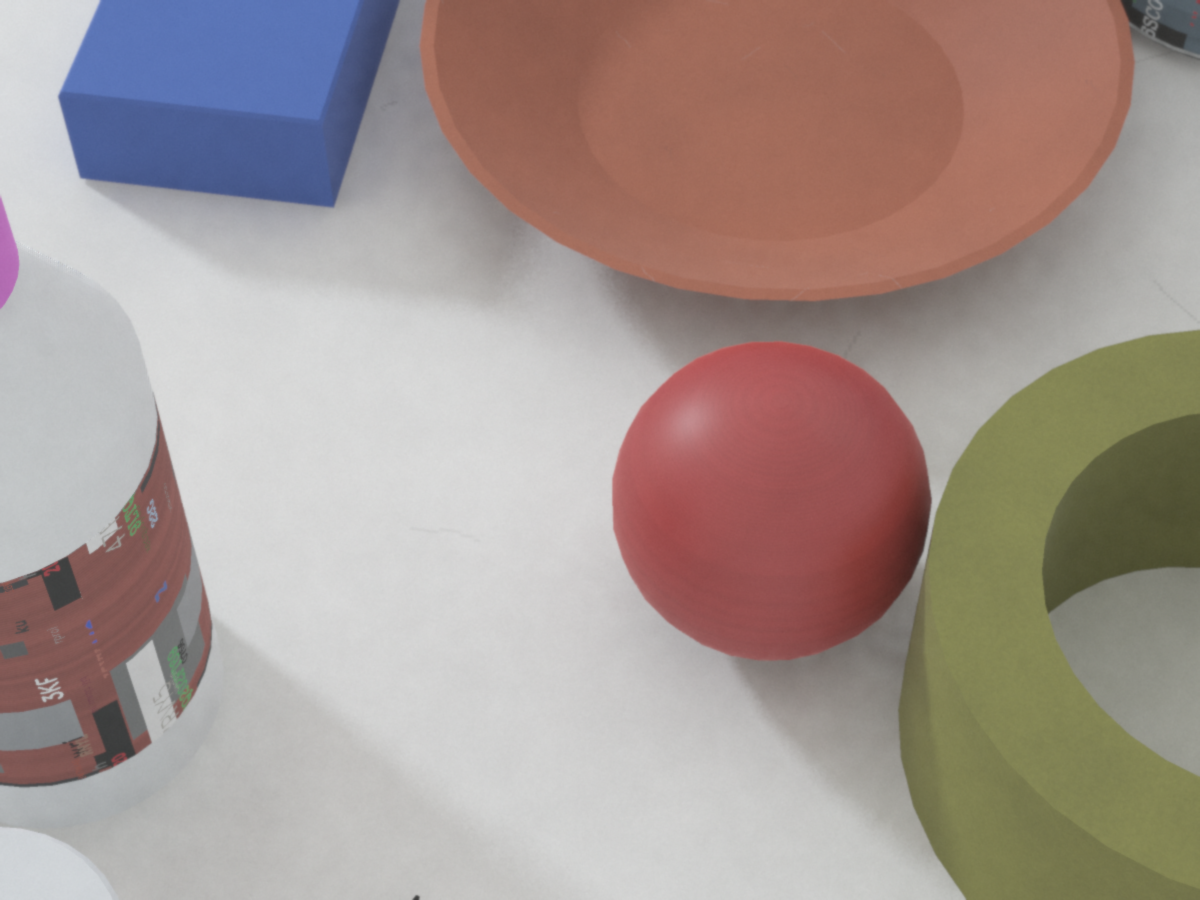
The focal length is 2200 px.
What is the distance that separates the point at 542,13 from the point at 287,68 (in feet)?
0.21

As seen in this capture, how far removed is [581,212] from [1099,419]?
0.410 ft

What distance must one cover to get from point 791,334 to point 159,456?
6.10 inches

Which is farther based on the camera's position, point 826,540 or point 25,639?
point 826,540

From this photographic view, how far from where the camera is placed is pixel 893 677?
0.40m

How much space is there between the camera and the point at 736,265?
447mm

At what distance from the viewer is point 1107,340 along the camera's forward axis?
45.2 cm

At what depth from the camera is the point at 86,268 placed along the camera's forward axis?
46.5 centimetres

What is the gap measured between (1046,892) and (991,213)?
0.512ft

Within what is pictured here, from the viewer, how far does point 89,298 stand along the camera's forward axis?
1.090ft

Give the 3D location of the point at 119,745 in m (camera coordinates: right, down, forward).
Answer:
(-0.081, 0.050, 0.372)

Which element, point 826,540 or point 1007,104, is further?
point 1007,104

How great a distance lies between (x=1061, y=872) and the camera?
1.129ft

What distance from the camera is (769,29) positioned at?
503mm

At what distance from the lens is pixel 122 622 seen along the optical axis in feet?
1.15

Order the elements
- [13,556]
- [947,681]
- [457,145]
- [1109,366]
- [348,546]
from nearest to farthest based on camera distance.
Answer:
1. [13,556]
2. [947,681]
3. [1109,366]
4. [348,546]
5. [457,145]

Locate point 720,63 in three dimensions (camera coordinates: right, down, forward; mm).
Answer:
(27, -87, 496)
